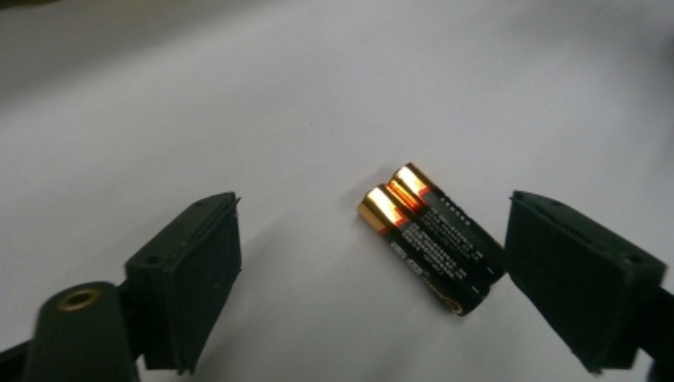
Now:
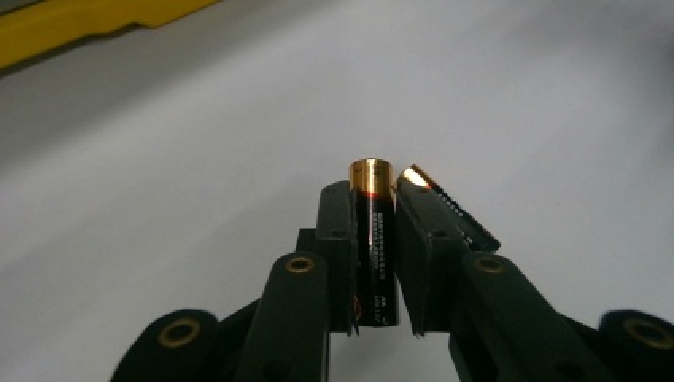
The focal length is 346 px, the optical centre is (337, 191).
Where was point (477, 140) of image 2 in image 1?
[478, 140]
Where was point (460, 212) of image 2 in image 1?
[466, 220]
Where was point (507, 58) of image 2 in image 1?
[504, 53]
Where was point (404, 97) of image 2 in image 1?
[395, 90]
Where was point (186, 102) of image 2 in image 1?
[135, 85]
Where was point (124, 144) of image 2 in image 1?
[48, 131]
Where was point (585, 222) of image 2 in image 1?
hidden
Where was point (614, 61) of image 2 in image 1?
[612, 61]
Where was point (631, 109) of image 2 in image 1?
[634, 111]
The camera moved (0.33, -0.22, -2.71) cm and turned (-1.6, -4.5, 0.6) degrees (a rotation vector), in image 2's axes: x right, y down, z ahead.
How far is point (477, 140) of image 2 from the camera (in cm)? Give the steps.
In image 1: (478, 140)
Lens distortion: small
Without the rotation = (478, 140) rotated by (1.6, 4.5, -0.6) degrees = (511, 126)
Disparity in x = 511 - 477 = 34 px
Pixels from centre = 511 - 337 = 174 px
Depth = (focal length * move right - pixels from centre * move ahead) / disparity = (346 * 0.33 - 174 * (-2.71)) / 34 = (114.18 - (-471.54)) / 34 = 585.72 / 34 = 17.2 cm
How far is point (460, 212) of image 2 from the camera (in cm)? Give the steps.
In image 1: (466, 220)
Lens distortion: small
Without the rotation = (466, 220) rotated by (1.6, 4.5, -0.6) degrees = (498, 210)
Disparity in x = 498 - 460 = 38 px
Pixels from centre = 498 - 337 = 161 px
Depth = (focal length * move right - pixels from centre * move ahead) / disparity = (346 * 0.33 - 161 * (-2.71)) / 38 = (114.18 - (-436.31)) / 38 = 550.49 / 38 = 14.5 cm
